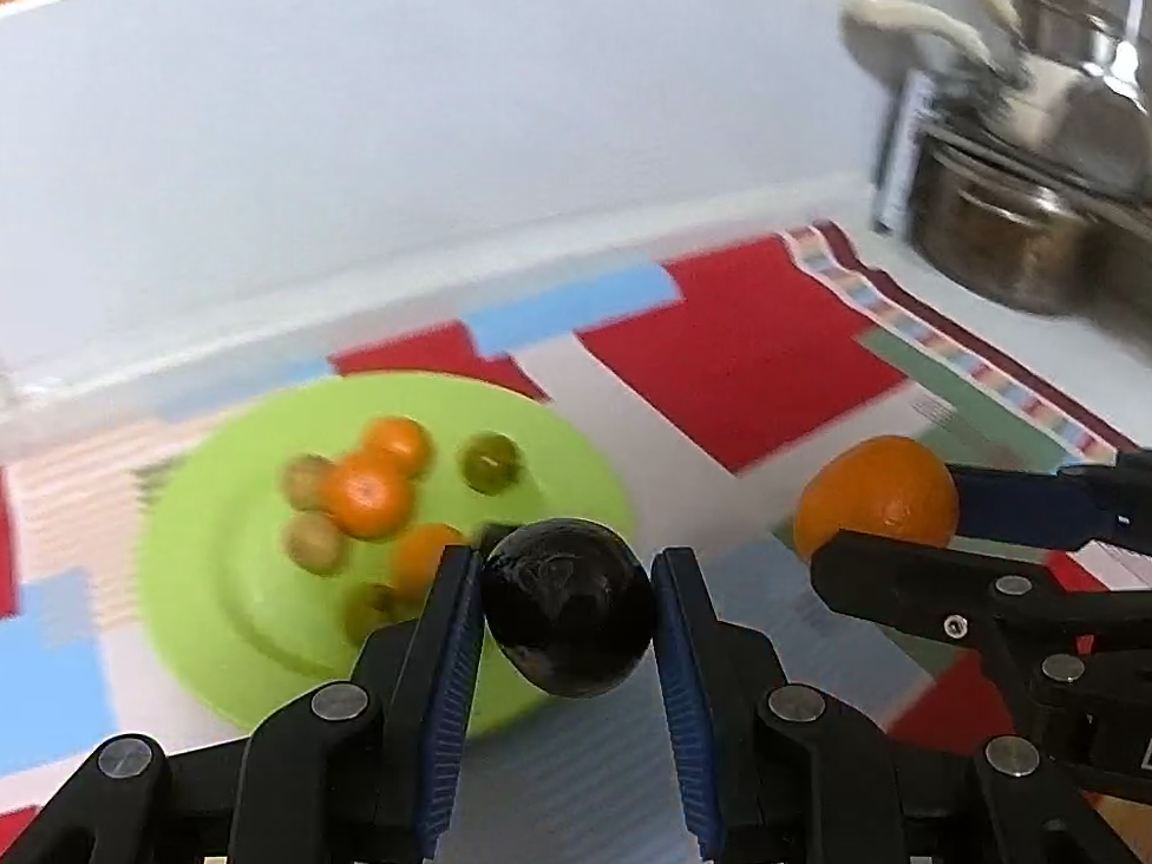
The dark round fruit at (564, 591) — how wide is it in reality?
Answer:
~25 millimeters.
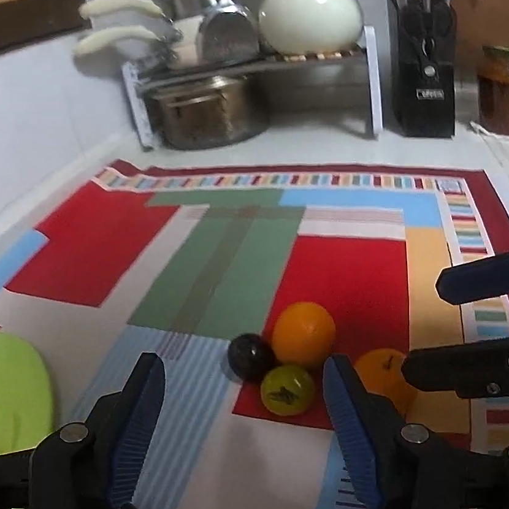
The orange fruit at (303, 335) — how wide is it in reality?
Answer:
~36 millimeters.
